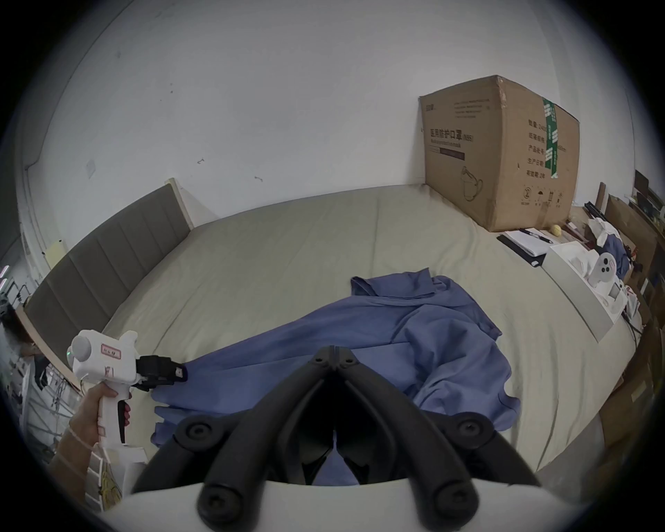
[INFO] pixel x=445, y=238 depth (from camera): 50 centimeters
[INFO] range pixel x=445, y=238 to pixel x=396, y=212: 23 centimeters
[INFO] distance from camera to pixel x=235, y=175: 97 centimeters
